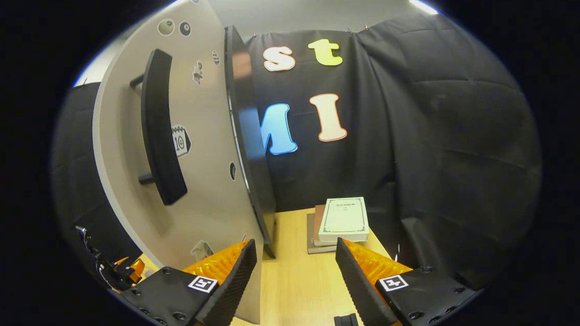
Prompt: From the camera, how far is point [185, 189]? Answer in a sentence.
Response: The camera is 11.2 cm from point [185, 189].

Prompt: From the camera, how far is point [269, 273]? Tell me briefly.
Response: Roughly 40.4 cm from the viewpoint.

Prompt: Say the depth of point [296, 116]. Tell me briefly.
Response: Around 80.0 cm.

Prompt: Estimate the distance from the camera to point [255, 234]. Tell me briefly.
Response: About 36.6 cm.

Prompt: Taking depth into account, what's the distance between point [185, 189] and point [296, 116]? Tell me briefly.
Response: Estimated: 75.6 cm.

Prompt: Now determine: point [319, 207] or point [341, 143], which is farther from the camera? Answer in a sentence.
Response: Point [341, 143] is more distant.

